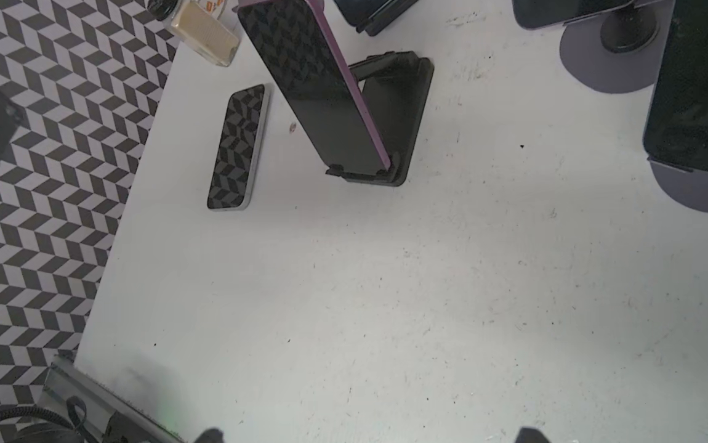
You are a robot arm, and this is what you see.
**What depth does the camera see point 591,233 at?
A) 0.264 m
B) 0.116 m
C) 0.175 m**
A

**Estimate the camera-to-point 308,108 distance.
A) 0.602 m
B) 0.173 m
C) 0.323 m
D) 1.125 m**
C

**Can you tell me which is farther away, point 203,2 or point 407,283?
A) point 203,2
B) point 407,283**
A

